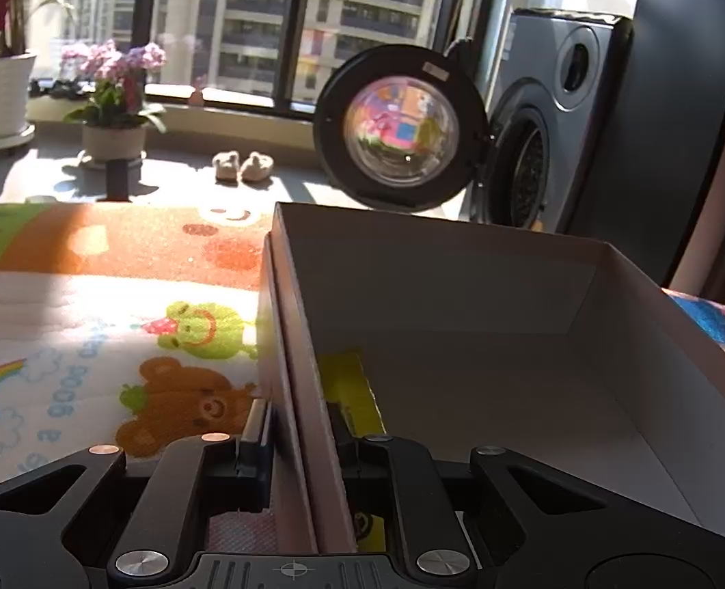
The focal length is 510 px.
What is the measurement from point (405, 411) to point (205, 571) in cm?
16.2

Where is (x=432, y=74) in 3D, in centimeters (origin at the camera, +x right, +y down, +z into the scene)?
(20.8, -60.3, 131.7)

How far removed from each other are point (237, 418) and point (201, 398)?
0.018 metres

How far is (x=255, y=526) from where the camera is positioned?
154mm

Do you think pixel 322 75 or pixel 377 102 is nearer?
pixel 377 102

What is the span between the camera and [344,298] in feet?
0.773

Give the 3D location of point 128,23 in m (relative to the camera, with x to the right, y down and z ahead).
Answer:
(-1.009, -1.224, 1.881)

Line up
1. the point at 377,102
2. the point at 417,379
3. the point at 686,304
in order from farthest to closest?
the point at 377,102 > the point at 686,304 > the point at 417,379

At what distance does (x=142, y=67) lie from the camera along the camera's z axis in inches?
65.19

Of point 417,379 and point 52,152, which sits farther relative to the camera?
point 52,152

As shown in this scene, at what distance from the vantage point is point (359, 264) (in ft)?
0.754

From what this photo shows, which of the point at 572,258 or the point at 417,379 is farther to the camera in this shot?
the point at 572,258

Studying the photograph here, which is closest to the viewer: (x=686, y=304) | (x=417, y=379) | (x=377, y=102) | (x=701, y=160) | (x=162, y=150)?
(x=417, y=379)

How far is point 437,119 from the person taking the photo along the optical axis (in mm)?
1416

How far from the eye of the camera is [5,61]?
4.829ft

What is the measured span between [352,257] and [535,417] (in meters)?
0.113

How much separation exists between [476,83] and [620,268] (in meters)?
1.743

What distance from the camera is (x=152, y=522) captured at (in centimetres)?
6.4

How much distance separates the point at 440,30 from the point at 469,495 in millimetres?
2304

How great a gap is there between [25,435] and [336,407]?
0.426 ft

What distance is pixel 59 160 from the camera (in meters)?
1.740

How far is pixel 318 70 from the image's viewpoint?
2.133 meters

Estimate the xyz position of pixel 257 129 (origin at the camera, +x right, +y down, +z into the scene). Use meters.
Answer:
(-0.442, -0.719, 2.113)
